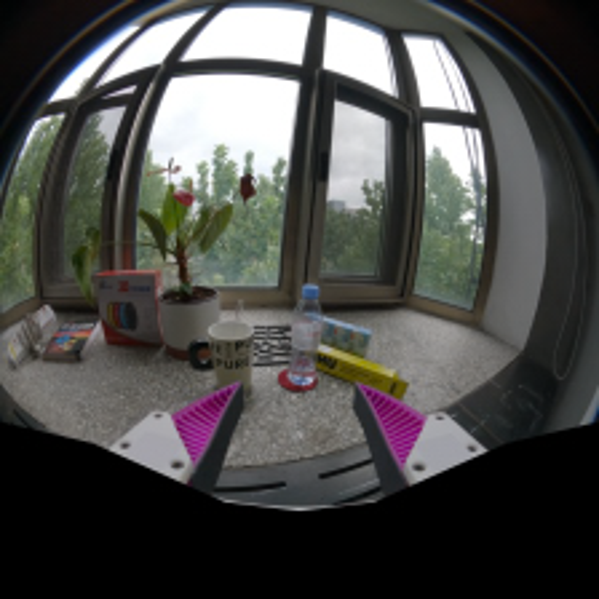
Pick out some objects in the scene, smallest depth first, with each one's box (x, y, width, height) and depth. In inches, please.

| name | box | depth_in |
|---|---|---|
| white mug | [209, 321, 45, 75] | 15.8 |
| clear plastic bottle | [289, 283, 32, 105] | 17.4 |
| potted plant | [72, 160, 185, 198] | 19.5 |
| red round coaster | [278, 369, 40, 24] | 19.7 |
| red and white box | [94, 270, 69, 75] | 19.8 |
| yellow box | [316, 345, 93, 53] | 20.8 |
| light blue box | [321, 318, 51, 40] | 24.1 |

